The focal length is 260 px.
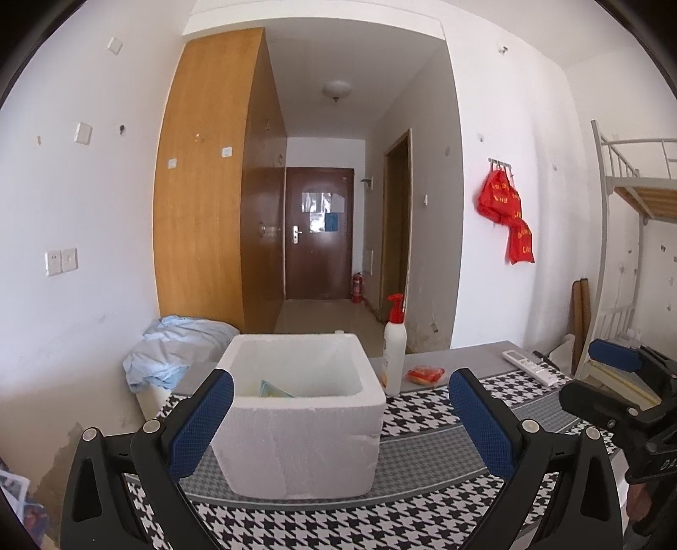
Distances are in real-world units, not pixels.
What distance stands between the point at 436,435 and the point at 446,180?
5.261 ft

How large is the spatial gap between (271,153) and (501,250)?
7.140 feet

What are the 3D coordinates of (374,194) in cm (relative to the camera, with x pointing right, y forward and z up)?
(45.3, 324.8, 131.2)

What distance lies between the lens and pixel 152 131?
3.308 feet

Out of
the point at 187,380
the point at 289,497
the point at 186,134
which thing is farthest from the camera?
the point at 186,134

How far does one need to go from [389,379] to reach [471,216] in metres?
1.285

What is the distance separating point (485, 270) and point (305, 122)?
9.611 feet

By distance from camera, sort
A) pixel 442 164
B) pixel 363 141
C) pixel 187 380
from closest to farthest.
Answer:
pixel 187 380, pixel 442 164, pixel 363 141

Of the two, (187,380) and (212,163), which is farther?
(212,163)

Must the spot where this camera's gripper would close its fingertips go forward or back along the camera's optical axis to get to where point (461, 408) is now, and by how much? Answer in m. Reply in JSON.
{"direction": "back", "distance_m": 0.039}

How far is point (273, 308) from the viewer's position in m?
2.740

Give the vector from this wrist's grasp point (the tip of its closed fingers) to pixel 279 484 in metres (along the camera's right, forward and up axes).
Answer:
(-0.069, 0.102, -0.182)

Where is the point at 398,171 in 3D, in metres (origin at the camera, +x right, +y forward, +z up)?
(0.658, 2.652, 1.386)

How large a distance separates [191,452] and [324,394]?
1.058 ft

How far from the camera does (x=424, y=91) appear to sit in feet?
5.110

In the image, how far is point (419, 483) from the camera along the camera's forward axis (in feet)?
0.883

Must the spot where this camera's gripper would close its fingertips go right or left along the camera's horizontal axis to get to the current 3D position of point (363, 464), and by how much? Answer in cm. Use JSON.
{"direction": "right", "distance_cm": 2.5}

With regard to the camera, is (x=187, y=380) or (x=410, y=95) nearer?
(x=187, y=380)

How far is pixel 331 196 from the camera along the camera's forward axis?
375.0cm

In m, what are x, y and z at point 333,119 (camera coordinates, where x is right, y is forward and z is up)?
(-0.093, 2.847, 2.271)

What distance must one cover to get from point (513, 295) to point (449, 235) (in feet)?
2.079

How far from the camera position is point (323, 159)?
11.817 feet

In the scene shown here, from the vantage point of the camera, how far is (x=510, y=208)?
4.079ft

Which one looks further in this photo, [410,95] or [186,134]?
[410,95]

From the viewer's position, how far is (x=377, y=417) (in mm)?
223

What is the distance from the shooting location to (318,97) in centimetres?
222.8

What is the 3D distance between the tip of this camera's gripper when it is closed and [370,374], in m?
0.152
